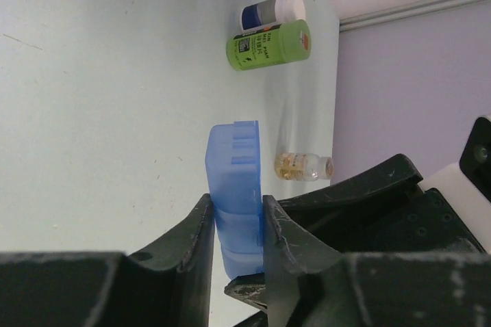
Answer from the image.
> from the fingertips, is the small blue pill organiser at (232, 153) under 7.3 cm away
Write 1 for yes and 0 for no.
1
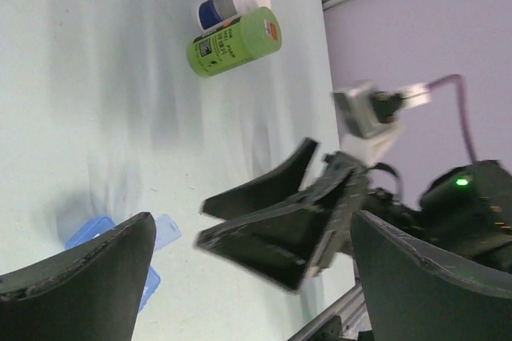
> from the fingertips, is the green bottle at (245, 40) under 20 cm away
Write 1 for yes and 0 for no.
0
